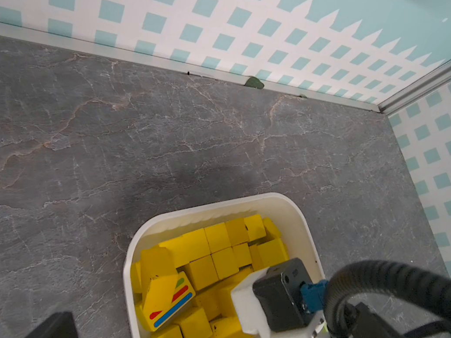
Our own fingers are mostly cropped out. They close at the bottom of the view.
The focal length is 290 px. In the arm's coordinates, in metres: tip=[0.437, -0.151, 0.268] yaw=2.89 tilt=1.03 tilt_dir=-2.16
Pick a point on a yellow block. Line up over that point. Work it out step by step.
Yellow block: pixel (192, 322)
Going straight down, the gripper lands at: (91, 329)
Gap right in the picture ≈ 0.096 m
Gap up in the picture ≈ 0.005 m
Picture right, in the arm's axes = (cos(yaw), sin(yaw)) = (cos(2.89), sin(2.89)) = (-0.969, 0.249)
Picture up, in the arm's axes = (-sin(yaw), cos(yaw)) = (-0.249, -0.969)
Move = gap right · picture right + gap up · picture up = 0.096 · (-0.969, 0.249) + 0.005 · (-0.249, -0.969) = (-0.094, 0.019) m
Goal = tip + move = (0.437, -0.151) + (-0.094, 0.019) = (0.343, -0.132) m
Length of the move = √((-0.094)² + 0.019²) = 0.096 m
Lined up before moving (within 0.02 m)? 0.096 ≥ 0.02, so no
